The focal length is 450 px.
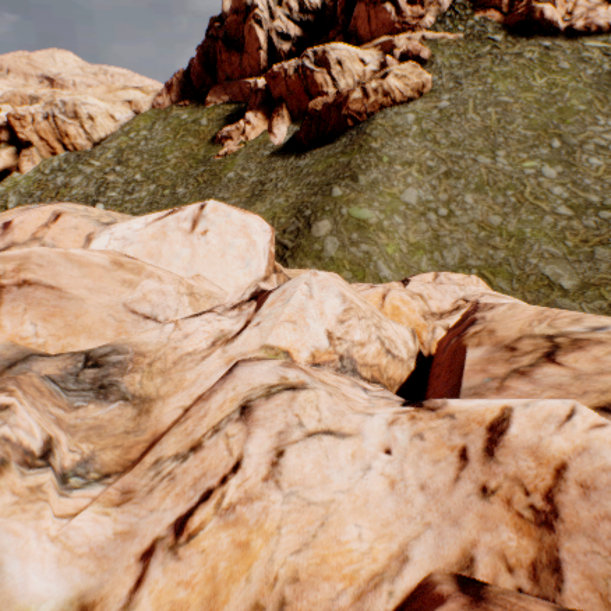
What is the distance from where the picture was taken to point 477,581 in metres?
4.66

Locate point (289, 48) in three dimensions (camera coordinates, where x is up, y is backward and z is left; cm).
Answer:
(2972, -5078, 188)

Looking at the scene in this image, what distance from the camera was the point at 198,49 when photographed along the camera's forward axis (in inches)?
2086

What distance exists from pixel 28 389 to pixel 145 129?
51.2 meters

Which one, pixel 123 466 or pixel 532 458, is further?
pixel 123 466

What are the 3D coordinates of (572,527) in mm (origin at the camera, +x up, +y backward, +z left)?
(-2257, -4675, -2715)

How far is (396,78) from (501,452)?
117ft

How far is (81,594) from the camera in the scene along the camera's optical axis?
5344 millimetres

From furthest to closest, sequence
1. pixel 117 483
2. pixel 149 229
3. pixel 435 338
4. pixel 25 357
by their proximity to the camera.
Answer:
pixel 435 338
pixel 149 229
pixel 25 357
pixel 117 483

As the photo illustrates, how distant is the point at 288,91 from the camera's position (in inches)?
1689

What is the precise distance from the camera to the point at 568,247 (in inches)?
963

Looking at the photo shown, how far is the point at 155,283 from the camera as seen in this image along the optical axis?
10.5 m

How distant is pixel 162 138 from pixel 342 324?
46505 millimetres

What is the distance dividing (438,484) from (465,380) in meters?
3.46

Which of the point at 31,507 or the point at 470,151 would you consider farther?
the point at 470,151

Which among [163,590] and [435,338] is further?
[435,338]

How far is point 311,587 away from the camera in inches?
191

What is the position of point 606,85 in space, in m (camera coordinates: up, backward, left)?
(16.55, -33.84, -22.53)

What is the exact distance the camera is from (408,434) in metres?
6.24

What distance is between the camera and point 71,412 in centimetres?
786

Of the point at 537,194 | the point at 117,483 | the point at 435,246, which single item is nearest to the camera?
the point at 117,483

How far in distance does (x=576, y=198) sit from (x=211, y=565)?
2898cm

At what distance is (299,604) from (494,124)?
34.8m
